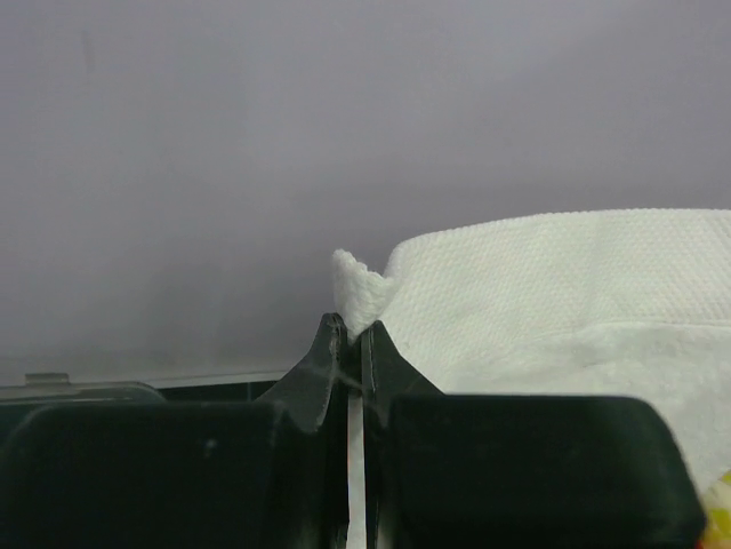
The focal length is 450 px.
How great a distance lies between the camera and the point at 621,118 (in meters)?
0.336

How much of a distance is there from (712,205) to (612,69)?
245 mm

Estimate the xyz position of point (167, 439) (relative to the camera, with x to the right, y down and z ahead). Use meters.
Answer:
(-0.014, 0.012, 0.032)

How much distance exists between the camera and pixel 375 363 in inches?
4.10

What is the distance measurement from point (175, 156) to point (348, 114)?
11.5 cm

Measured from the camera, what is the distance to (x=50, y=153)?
0.270 metres

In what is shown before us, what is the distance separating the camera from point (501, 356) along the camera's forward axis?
0.231m

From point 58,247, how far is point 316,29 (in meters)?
0.246

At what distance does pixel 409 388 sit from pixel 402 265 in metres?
0.088

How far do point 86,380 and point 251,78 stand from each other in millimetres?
393

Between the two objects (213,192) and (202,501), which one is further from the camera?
(213,192)

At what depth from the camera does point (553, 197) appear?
0.391m

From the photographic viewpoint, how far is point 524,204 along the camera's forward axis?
39.1 cm

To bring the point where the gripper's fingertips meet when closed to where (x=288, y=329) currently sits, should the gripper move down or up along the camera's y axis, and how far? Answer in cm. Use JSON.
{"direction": "down", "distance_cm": 3.8}

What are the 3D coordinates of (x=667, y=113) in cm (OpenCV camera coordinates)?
(23.2, -12.5, 34.1)

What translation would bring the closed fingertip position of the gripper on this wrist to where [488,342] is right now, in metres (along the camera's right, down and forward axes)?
(0.064, 0.014, 0.074)

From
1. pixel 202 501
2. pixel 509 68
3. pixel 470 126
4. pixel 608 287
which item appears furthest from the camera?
pixel 470 126

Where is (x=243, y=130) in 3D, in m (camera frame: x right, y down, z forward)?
(-0.078, -0.093, 0.284)

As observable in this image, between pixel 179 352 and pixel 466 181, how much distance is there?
13.30 inches

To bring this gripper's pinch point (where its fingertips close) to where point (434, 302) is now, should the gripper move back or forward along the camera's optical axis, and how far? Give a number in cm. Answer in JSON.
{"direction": "forward", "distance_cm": 4.0}

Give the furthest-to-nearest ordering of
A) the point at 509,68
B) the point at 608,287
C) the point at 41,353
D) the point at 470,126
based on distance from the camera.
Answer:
the point at 41,353 → the point at 470,126 → the point at 509,68 → the point at 608,287

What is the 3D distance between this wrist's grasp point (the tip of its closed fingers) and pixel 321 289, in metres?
0.286

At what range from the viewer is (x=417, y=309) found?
0.183 m

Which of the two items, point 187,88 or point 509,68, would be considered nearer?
point 187,88

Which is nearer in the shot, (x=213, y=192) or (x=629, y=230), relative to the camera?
(x=629, y=230)

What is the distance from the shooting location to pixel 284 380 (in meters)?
0.095

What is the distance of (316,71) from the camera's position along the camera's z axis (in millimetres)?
263
